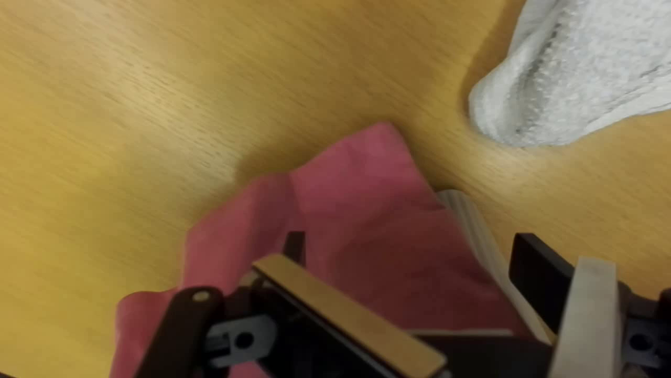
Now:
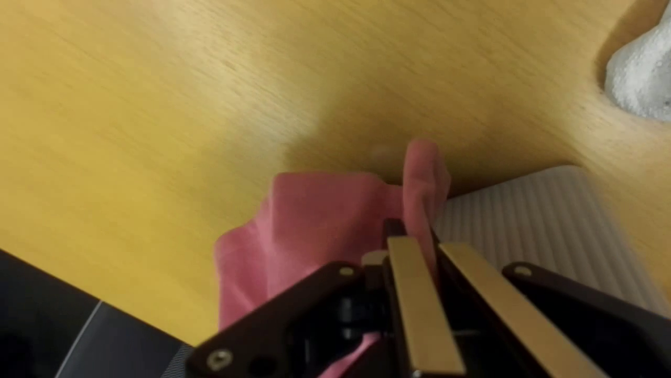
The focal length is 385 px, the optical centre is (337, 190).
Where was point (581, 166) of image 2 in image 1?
[462, 190]
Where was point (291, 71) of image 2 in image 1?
[176, 103]
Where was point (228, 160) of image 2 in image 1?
[118, 197]
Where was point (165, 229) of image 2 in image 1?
[51, 276]
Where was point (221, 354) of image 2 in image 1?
on the gripper
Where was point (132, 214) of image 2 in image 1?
[11, 262]
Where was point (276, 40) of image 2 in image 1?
[158, 71]
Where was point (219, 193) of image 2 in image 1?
[111, 233]
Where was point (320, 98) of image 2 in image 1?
[210, 130]
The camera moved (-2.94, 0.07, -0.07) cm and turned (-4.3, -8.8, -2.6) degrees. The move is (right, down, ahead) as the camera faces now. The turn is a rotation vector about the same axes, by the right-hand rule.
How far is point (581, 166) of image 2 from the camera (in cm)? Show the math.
Match in image 1: (462, 190)
Lens distortion: small
Corrected for the turn = (462, 190) rotated by (4.3, 8.8, 2.6) degrees = (532, 168)
Shift in x = 532 - 581 = -49 px
Pixels from centre = 532 - 337 = 195 px
Depth = (focal length * move right - pixels from centre * move ahead) / shift = (385 * (-2.94) - 195 * (-0.07)) / (-49) = (-1131.9 - (-13.65)) / (-49) = -1118.25 / (-49) = 22.8 cm
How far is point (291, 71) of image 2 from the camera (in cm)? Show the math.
Match in image 1: (176, 103)
Lens distortion: small
Corrected for the turn = (176, 103) rotated by (4.3, 8.8, 2.6) degrees = (244, 71)
Shift in x = 244 - 291 = -47 px
Pixels from centre = 244 - 337 = -93 px
Depth = (focal length * move right - pixels from centre * move ahead) / shift = (385 * (-2.94) - (-93) * (-0.07)) / (-47) = (-1131.9 - 6.51) / (-47) = -1138.41 / (-47) = 24.2 cm
